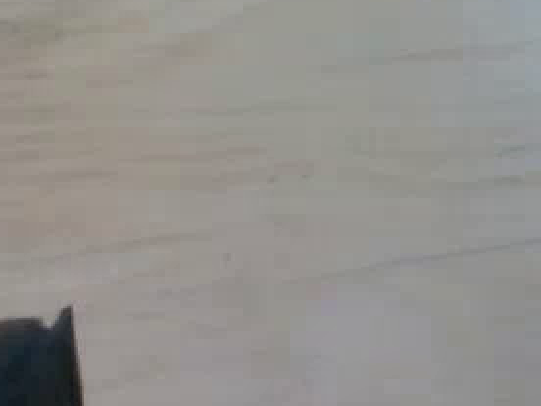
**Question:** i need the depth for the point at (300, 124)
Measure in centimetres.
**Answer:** Depth: 32.3 centimetres.

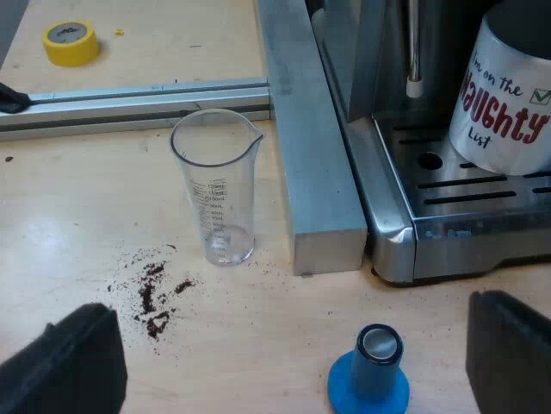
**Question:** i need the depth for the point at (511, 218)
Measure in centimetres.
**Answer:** Depth: 35.9 centimetres.

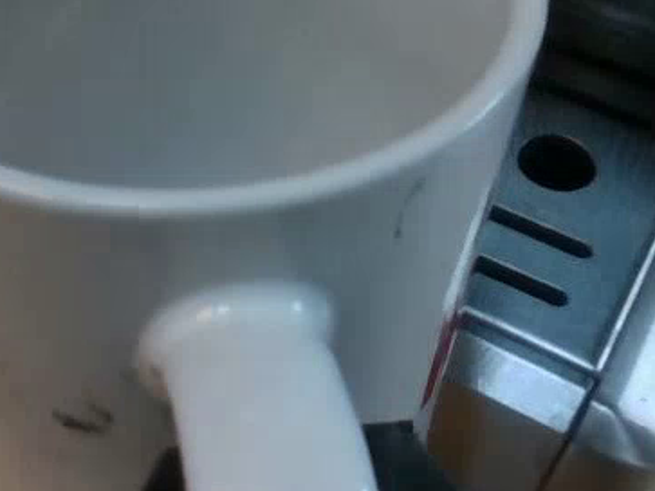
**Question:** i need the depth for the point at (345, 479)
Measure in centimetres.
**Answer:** Depth: 9.3 centimetres.

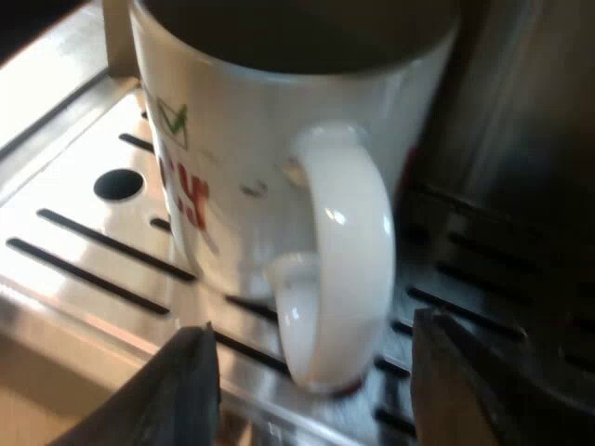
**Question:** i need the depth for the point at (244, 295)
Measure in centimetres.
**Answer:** Depth: 20.0 centimetres.

